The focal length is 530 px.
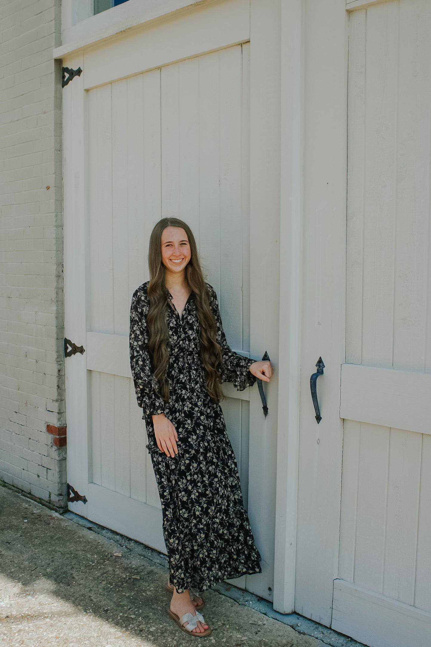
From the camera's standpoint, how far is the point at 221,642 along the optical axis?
212cm

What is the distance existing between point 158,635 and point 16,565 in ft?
3.08

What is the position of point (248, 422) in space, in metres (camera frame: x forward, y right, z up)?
(2.46, 0.15, -0.45)

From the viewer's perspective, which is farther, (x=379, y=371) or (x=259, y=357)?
(x=259, y=357)

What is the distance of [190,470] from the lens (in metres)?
2.25

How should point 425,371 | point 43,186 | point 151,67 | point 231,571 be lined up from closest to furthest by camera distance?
point 425,371 → point 231,571 → point 151,67 → point 43,186

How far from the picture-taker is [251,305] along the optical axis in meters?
2.36

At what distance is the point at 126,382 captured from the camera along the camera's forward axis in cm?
298

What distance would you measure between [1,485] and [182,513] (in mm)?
2031

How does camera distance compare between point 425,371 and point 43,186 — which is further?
point 43,186

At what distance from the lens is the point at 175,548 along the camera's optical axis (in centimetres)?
222

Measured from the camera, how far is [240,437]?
249cm

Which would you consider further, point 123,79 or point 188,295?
point 123,79

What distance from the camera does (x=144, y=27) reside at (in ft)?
8.83

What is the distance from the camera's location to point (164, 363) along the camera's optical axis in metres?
2.27

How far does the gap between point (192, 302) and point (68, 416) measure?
1405 mm

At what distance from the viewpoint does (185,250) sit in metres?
2.30

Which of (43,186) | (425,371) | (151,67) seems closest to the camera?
(425,371)

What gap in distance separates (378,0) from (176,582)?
93.7 inches

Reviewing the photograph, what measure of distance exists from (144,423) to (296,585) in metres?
1.11

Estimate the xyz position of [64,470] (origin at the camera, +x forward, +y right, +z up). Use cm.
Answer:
(334, -94, -91)

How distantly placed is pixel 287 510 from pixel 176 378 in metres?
0.72

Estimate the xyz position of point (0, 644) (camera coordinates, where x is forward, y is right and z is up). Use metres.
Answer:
(2.12, -0.85, -1.27)
